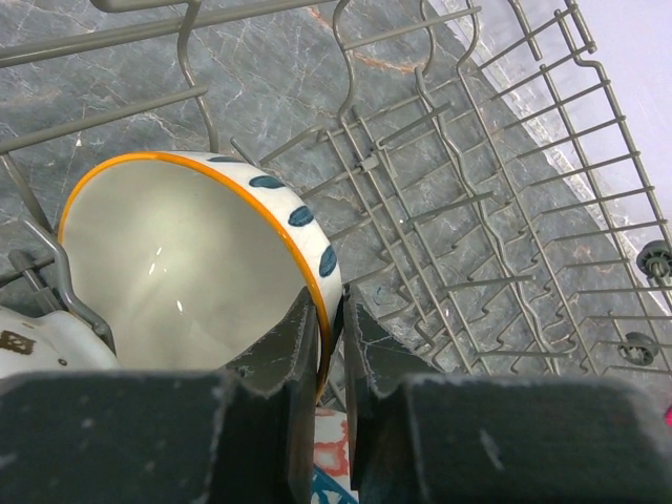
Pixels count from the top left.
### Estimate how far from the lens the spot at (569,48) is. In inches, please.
12.6

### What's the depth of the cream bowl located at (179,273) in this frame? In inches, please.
6.8

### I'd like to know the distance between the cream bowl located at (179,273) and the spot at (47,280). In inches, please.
2.6

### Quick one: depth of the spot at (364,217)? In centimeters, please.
28.5

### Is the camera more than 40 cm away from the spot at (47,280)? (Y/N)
N

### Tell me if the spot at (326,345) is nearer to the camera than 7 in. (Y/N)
Y

